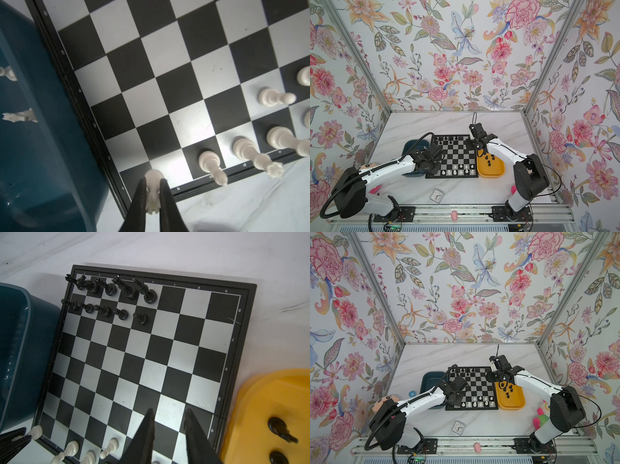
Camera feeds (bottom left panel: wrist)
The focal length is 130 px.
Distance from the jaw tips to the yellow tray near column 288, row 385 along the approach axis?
5.4 centimetres.
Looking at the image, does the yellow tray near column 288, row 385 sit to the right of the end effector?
Yes.
